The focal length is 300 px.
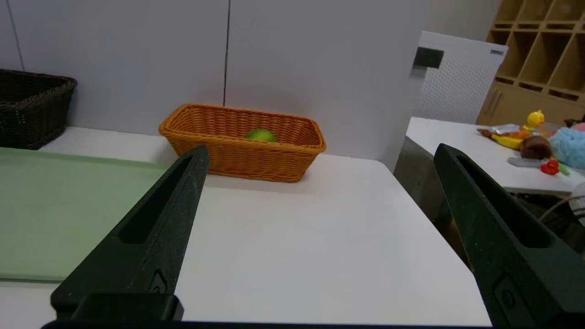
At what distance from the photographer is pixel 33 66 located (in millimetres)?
599

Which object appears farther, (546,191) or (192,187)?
(546,191)

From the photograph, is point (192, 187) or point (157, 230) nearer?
point (157, 230)

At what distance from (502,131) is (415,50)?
26.52 inches

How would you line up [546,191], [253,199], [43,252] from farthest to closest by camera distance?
[546,191]
[253,199]
[43,252]

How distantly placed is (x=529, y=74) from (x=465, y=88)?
39.64 inches

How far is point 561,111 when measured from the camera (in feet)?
5.895

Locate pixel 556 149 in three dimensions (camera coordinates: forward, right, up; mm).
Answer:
(935, 833, 55)

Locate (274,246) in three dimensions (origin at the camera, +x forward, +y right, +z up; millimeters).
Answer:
(401, -27, -108)

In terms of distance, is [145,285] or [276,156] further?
[276,156]

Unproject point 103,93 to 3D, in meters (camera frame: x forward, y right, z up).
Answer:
(0.631, -0.410, 0.156)

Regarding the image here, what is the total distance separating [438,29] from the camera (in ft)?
7.927

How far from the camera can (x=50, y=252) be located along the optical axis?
1.089 feet

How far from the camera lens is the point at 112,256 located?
68mm

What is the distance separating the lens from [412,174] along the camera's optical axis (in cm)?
113.3

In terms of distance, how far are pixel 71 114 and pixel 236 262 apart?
55.4cm

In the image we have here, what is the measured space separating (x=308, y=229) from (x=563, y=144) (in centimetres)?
96.3

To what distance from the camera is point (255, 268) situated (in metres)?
0.360

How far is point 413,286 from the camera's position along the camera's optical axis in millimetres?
373

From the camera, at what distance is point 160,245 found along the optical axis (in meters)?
0.076

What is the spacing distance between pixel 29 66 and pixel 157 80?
0.252 metres

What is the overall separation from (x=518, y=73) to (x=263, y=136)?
8.077ft

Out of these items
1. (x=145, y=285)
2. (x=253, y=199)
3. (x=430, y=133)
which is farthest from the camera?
(x=430, y=133)
